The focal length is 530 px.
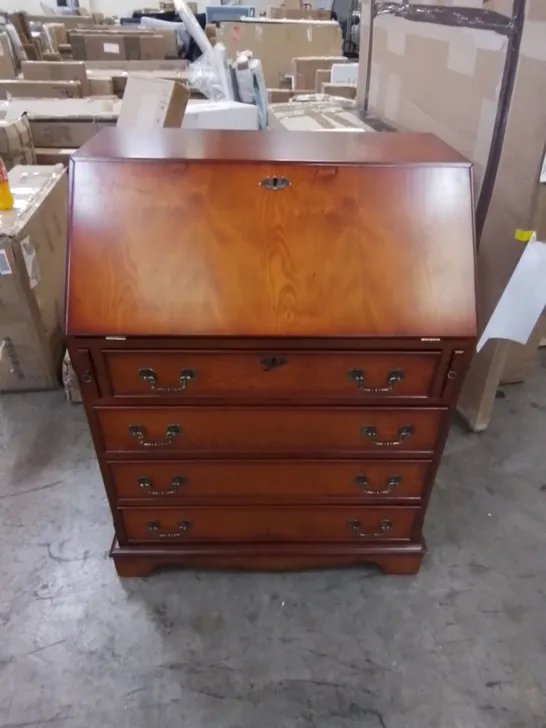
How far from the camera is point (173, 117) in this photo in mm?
1870

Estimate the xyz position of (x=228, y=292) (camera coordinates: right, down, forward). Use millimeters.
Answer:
(-86, -138, 1022)

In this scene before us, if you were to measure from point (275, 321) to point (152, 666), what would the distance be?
90cm

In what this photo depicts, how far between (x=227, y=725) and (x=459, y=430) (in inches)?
49.2

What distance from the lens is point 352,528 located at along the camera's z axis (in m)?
1.39

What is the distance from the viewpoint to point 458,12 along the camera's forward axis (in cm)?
154

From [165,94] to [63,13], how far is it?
7.20 metres

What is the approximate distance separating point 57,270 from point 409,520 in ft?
5.39

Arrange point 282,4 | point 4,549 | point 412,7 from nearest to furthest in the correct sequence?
1. point 4,549
2. point 412,7
3. point 282,4

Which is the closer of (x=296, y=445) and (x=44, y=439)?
(x=296, y=445)

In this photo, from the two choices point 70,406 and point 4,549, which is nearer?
point 4,549

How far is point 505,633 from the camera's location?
136cm

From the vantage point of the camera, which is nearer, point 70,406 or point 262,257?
point 262,257

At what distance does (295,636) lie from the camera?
1345mm

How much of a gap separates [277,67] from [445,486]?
12.8 feet

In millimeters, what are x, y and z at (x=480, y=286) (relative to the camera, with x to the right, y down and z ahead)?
(678, -253, 1734)

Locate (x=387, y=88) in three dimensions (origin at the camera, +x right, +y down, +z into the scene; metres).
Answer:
(0.46, -1.12, 2.15)

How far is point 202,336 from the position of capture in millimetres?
1014

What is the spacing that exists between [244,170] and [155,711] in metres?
1.19

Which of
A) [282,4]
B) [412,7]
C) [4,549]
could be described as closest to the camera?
[4,549]

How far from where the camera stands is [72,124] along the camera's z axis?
2818mm

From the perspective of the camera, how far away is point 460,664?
4.25ft

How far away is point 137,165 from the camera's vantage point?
1040mm
